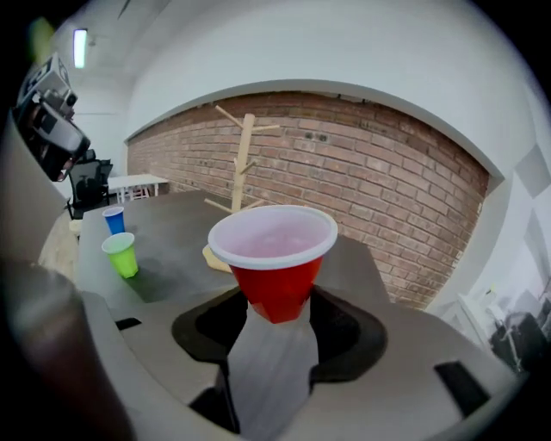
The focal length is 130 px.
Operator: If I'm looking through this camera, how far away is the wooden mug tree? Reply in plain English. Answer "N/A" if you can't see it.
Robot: The estimated depth of the wooden mug tree from the camera is 25.6 centimetres.
